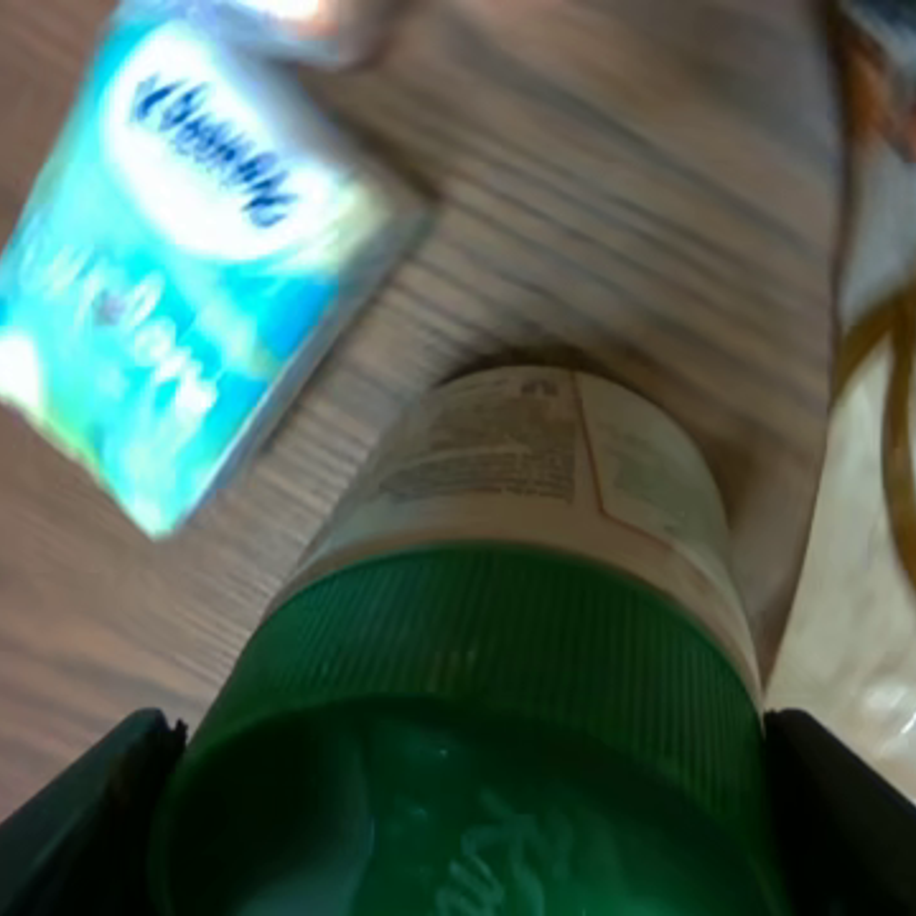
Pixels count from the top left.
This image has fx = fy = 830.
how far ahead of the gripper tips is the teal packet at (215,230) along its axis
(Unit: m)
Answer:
about 0.05 m
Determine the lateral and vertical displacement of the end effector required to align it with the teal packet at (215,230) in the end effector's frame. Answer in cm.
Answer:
4 cm to the left; 5 cm up
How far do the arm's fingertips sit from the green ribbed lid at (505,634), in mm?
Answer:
about 28 mm
